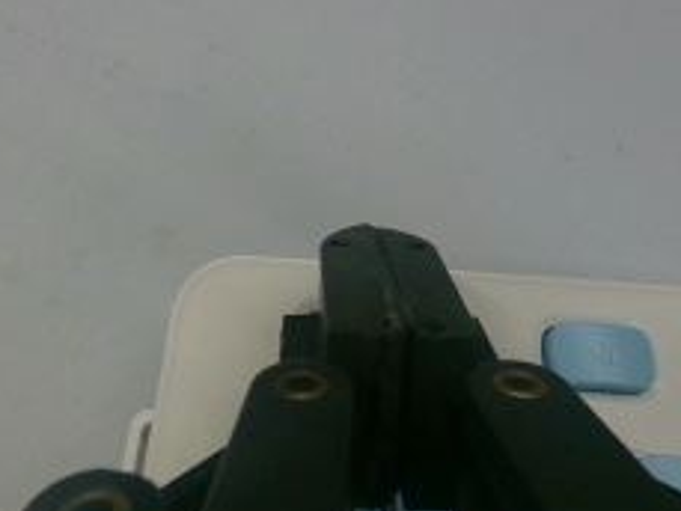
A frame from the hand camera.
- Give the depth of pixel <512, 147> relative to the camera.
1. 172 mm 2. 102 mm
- 1
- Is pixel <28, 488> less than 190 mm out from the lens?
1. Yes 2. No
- 1
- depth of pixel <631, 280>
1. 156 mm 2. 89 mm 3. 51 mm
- 1
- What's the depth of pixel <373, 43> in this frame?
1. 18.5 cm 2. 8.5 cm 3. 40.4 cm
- 1
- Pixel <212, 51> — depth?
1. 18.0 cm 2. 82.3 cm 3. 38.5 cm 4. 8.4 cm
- 1
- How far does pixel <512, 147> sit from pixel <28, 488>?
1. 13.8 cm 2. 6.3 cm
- 1
